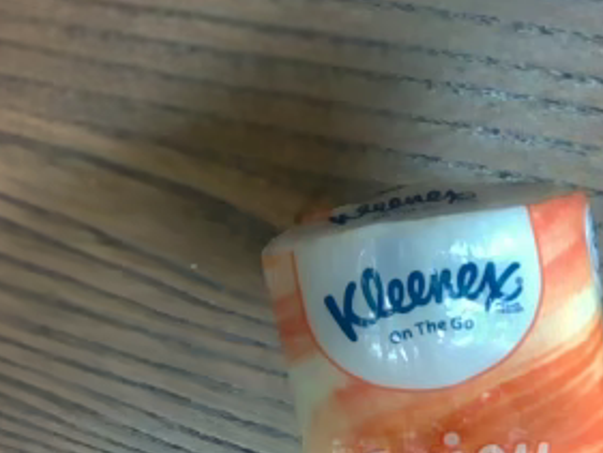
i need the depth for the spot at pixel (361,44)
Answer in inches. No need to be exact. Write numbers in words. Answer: Five inches.
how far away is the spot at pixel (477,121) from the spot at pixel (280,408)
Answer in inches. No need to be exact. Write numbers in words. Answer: Three inches.
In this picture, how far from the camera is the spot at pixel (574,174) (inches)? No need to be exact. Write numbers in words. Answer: Five inches.
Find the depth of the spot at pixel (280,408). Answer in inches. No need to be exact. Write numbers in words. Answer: Six inches.
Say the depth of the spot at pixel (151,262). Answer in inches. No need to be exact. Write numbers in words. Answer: Five inches.
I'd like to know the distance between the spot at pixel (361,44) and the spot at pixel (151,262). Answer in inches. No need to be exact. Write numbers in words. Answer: Two inches.
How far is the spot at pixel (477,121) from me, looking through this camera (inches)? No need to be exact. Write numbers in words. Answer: Five inches.
